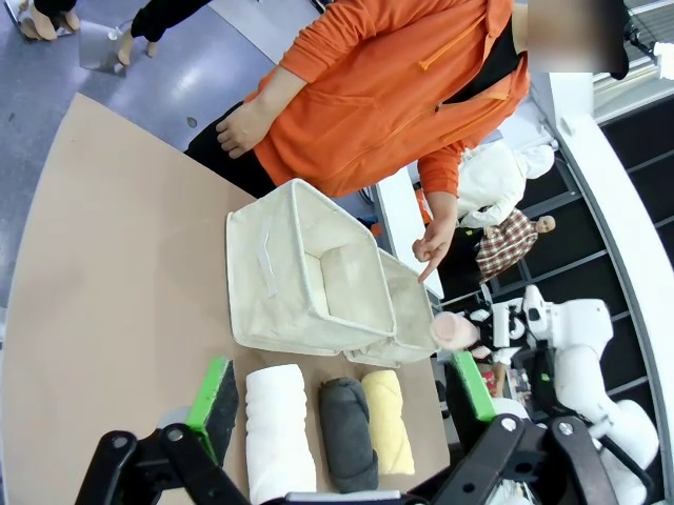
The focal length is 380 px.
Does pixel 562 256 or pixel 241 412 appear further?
pixel 562 256

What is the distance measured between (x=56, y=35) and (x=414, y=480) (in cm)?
201.1

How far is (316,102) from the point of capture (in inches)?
25.17

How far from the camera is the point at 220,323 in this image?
50.5 centimetres

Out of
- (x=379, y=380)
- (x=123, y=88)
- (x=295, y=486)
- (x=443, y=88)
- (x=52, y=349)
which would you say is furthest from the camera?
(x=123, y=88)

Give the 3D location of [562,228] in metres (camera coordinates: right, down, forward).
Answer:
(2.481, -0.328, 3.658)

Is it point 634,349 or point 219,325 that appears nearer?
point 219,325

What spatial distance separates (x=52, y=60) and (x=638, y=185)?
4814mm

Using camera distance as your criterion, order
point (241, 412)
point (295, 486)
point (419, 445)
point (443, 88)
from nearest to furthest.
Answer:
point (295, 486) → point (241, 412) → point (443, 88) → point (419, 445)

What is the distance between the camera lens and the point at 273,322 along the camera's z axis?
0.499 metres

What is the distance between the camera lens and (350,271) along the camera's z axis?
0.760 meters

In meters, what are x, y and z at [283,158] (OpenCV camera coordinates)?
(-0.103, -0.198, 0.730)

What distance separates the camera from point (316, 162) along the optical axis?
72.4 centimetres

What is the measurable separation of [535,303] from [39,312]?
2.441 feet

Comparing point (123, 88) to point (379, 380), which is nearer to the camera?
point (379, 380)

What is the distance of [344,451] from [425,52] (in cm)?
65.8

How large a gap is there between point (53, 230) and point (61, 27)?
1.495 metres

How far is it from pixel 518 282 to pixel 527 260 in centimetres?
26.5

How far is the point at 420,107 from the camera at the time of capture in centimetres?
63.7

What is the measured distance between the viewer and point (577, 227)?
11.673 feet

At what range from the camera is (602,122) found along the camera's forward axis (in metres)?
3.425

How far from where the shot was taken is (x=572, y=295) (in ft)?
11.328

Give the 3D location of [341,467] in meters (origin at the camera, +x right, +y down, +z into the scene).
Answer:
(0.009, 0.331, 0.543)
